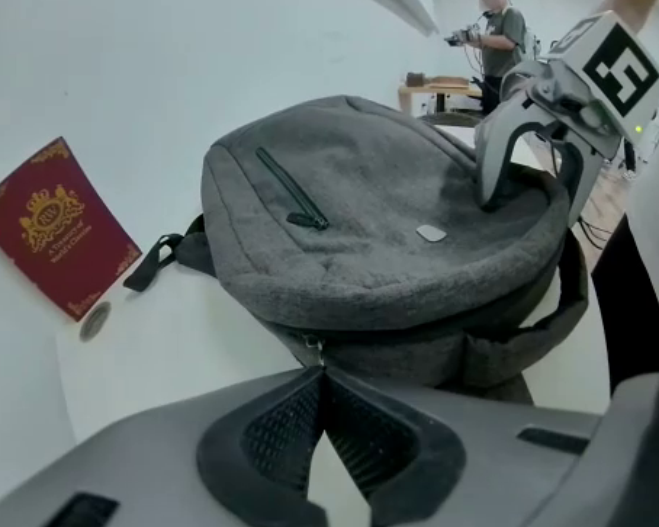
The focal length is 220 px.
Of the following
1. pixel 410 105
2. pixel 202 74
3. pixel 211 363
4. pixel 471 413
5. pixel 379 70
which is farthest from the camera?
pixel 410 105

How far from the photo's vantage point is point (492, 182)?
6.59 inches

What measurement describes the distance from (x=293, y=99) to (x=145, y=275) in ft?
2.036

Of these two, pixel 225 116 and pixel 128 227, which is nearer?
pixel 128 227

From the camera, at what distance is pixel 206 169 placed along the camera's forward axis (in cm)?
26.2

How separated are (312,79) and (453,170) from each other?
26.37 inches

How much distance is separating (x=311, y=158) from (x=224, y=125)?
0.326m

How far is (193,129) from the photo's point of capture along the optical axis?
13.81 inches

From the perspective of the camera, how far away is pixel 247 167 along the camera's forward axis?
24.8 centimetres

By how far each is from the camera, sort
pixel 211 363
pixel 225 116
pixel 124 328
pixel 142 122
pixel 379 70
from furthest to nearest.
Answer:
pixel 379 70
pixel 225 116
pixel 142 122
pixel 124 328
pixel 211 363

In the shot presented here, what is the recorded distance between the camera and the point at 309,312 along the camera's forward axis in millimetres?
115

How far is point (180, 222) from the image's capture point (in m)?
0.379

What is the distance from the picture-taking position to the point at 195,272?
0.769ft

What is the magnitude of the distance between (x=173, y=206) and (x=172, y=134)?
5.47 inches

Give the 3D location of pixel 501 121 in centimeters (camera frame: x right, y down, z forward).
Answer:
(14.6, -12.0, 13.9)

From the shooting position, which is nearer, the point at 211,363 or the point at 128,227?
the point at 211,363

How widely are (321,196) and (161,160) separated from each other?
34.1cm

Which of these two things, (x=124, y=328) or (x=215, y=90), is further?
(x=215, y=90)

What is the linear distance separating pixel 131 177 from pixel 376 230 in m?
0.404

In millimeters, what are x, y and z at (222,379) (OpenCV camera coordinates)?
(-80, 88, 144)

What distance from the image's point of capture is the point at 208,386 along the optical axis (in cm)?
14.1

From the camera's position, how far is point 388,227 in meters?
0.185

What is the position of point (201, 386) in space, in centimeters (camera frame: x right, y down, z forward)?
(-9.9, 9.6, 14.2)
